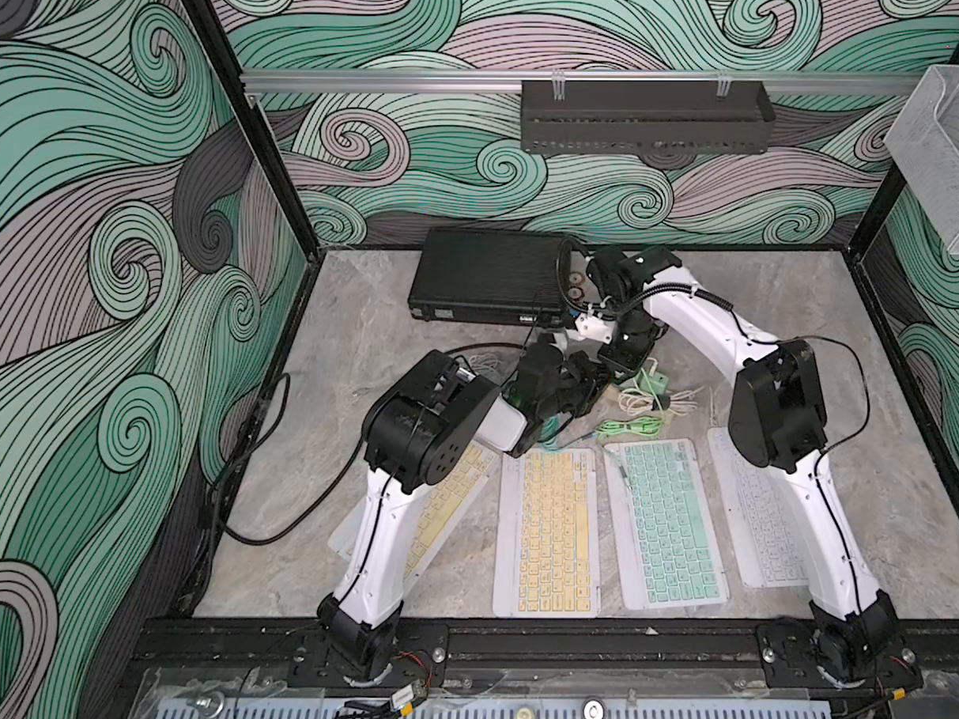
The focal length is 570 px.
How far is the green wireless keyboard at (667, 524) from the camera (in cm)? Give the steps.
Endpoints: (654, 440), (680, 609)
Real size: about 24.3 cm
Size in the image = sqrt((680 - 654)^2 + (609 - 440)^2) = 171 px
Distance = focal length * real size / size in the image = 570 * 24.3 / 171 = 81.0 cm
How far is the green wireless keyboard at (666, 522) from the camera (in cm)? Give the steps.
Endpoints: (618, 530), (714, 515)
Real size: about 14.8 cm
Size in the image = sqrt((714 - 618)^2 + (530 - 515)^2) = 97 px
Distance = focal length * real size / size in the image = 570 * 14.8 / 97 = 87.0 cm
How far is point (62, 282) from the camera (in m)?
0.66
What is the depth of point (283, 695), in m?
0.72
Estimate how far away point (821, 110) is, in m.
1.03
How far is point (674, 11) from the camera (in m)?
0.90
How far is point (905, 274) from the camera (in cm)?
112.4
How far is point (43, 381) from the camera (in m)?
0.63
